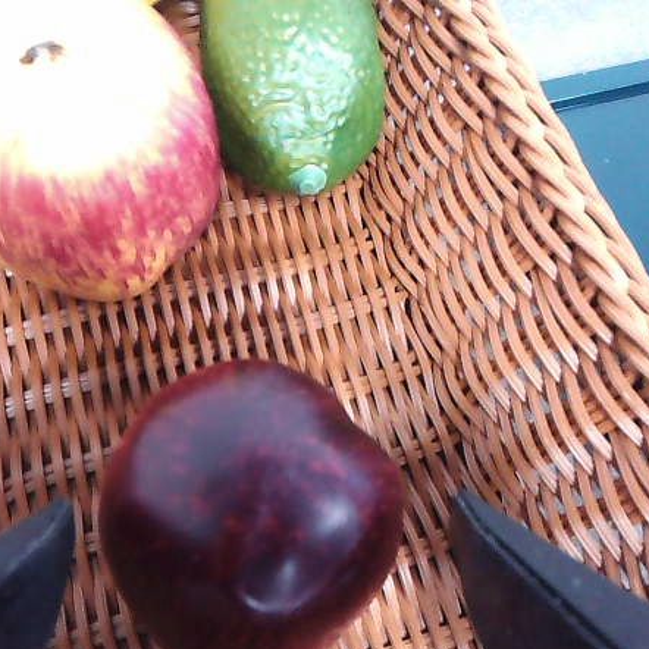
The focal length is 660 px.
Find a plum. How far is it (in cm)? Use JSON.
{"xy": [251, 517], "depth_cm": 11.5}
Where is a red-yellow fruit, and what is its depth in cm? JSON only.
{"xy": [71, 147], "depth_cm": 14.2}
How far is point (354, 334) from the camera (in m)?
0.198
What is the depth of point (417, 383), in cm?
19.2
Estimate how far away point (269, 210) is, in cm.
21.1
